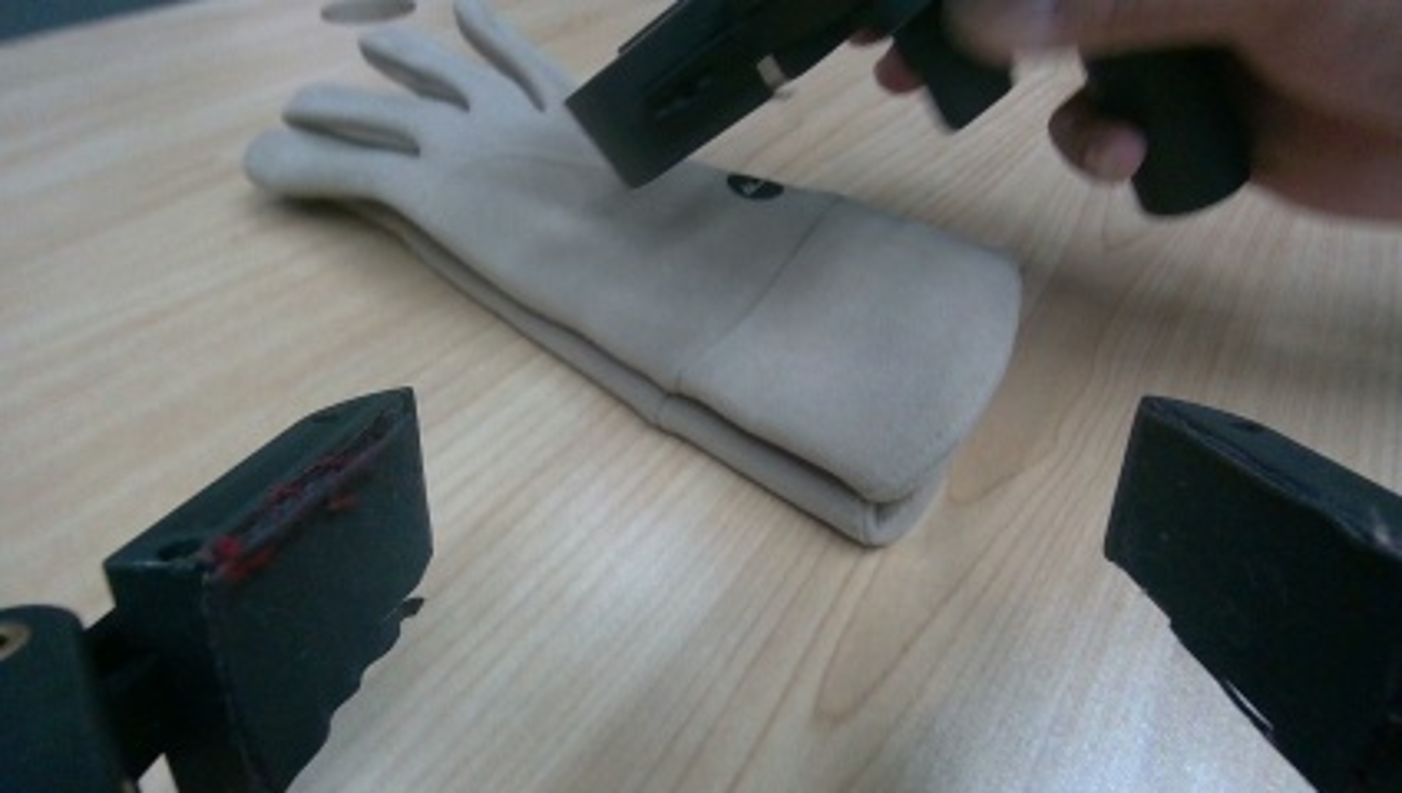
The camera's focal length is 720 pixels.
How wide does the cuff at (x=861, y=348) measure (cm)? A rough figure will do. I'd say 6 centimetres.
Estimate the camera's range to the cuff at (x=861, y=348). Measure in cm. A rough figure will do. Estimated at 16 centimetres.
